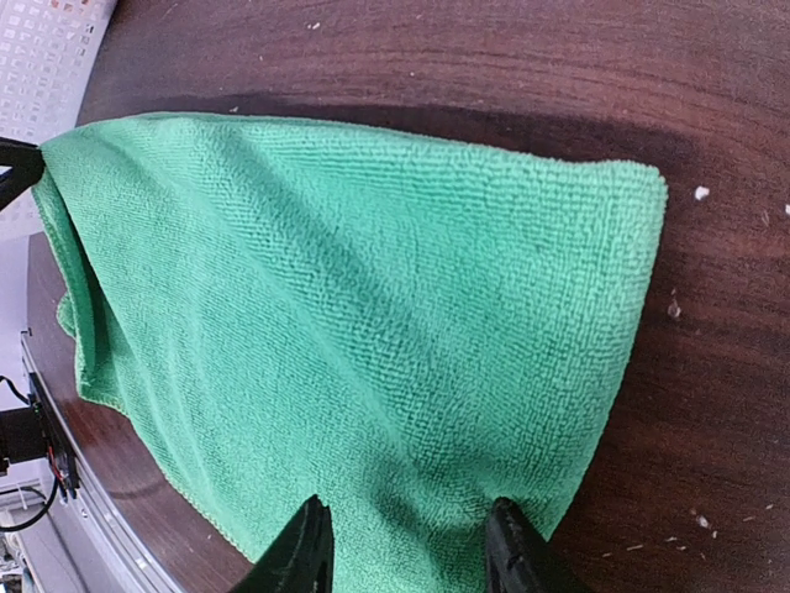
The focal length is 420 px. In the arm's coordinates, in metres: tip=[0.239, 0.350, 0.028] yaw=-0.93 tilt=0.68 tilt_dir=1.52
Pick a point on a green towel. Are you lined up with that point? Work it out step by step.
Green towel: pixel (379, 321)
Spot straight below the gripper: (413, 513)
Gap right in the picture ≈ -0.004 m
Gap up in the picture ≈ 0.048 m
Picture right, in the arm's axes = (cos(yaw), sin(yaw)) = (cos(-0.93), sin(-0.93)) = (0.598, -0.802)
Picture up, in the arm's axes = (-sin(yaw), cos(yaw)) = (0.802, 0.598)
Move = gap right · picture right + gap up · picture up = -0.004 · (0.598, -0.802) + 0.048 · (0.802, 0.598) = (0.036, 0.032) m
Goal = tip + move = (0.239, 0.350) + (0.036, 0.032) = (0.275, 0.382) m
Length of the move = √(0.036² + 0.032²) = 0.048 m
Lined up (within 0.02 m)? 0.048 ≥ 0.02, so no
